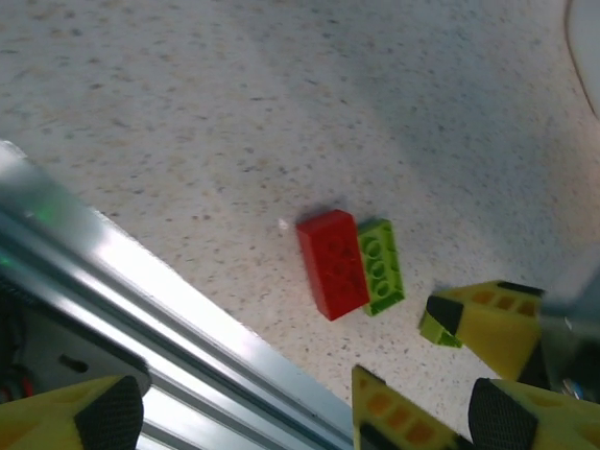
Looking at the image, how far left or right of the fingertips is the red lego @ (331, 262)? Report lengths in meters.
Answer: right 0.015
Robot self-check: advance 0.28 metres in gripper direction; still short of the red lego @ (331, 262)? Answer yes or no.
Answer: no
